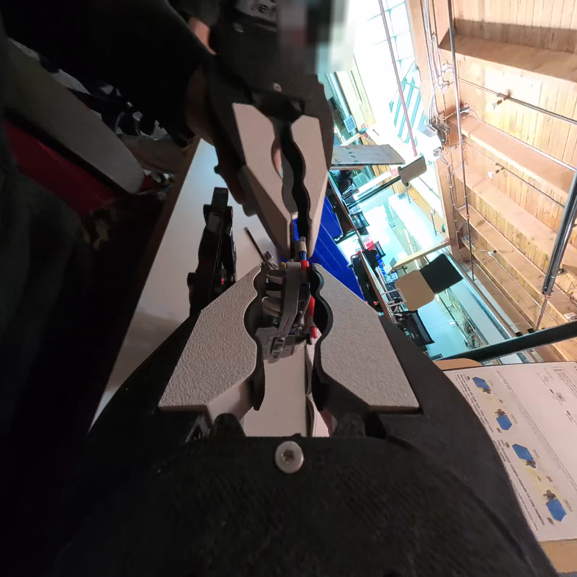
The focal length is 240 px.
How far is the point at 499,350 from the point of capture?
828 mm

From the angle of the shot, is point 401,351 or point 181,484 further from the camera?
point 401,351

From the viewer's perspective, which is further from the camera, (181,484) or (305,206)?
(305,206)

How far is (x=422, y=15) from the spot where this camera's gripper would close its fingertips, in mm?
5936

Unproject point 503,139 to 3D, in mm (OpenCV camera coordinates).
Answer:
(3450, -2394, 3884)

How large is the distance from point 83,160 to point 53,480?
298 millimetres

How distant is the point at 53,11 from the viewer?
0.191 m

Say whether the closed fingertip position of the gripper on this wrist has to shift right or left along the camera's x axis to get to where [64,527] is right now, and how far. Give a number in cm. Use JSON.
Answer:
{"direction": "left", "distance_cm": 4.1}

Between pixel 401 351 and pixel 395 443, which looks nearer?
pixel 395 443

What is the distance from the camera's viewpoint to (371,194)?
184.45 inches

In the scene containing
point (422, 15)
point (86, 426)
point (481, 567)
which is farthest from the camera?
point (422, 15)

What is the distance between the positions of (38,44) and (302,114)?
248 mm

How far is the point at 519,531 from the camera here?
4.4 cm

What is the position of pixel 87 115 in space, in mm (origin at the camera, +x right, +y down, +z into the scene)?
(-241, -208, 291)

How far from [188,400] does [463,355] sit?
3.507 ft

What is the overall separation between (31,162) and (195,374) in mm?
1015

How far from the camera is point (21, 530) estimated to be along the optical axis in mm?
114

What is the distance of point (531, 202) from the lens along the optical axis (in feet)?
13.572

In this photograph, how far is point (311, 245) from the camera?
16.7 cm

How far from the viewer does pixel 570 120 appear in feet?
9.234

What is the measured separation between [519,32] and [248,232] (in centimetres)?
479.3

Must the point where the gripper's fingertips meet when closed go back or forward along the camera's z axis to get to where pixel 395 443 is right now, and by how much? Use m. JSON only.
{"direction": "back", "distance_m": 0.097}

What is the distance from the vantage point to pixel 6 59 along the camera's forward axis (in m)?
0.156

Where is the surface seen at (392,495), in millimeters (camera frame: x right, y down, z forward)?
(19, 38, 45)

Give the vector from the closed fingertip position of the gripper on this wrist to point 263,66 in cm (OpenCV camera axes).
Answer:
(-1.6, -13.2, 0.6)

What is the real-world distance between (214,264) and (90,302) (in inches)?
5.61

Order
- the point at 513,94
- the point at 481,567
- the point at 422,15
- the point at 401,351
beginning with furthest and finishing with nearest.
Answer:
the point at 422,15 > the point at 513,94 > the point at 401,351 > the point at 481,567
